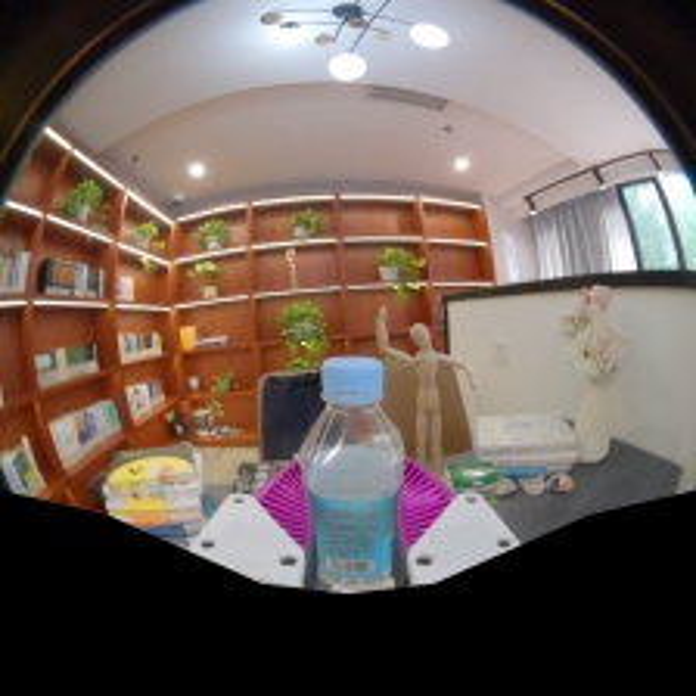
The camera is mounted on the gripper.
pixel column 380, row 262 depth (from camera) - 2341 millimeters.
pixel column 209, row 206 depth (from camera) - 2089 millimeters.
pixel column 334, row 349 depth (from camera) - 2474 millimeters.
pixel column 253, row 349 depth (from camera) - 2444 millimeters.
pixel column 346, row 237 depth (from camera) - 2330 millimeters.
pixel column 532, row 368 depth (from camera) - 769 millimeters.
